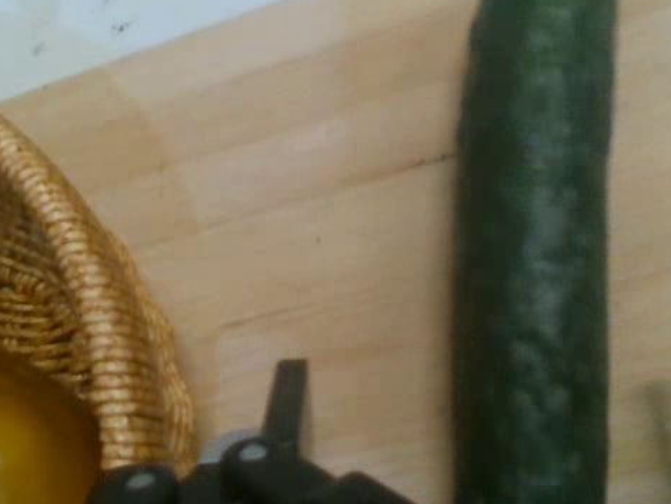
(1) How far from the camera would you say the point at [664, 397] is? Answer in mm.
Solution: About 213 millimetres
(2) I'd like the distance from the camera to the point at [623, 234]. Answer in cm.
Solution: About 22.6 centimetres
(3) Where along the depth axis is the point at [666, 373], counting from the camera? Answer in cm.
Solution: About 21.4 centimetres
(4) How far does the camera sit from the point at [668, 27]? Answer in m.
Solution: About 0.237 metres
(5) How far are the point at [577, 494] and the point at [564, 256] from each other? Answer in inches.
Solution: About 2.0 inches
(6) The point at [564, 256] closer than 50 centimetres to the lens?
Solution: Yes
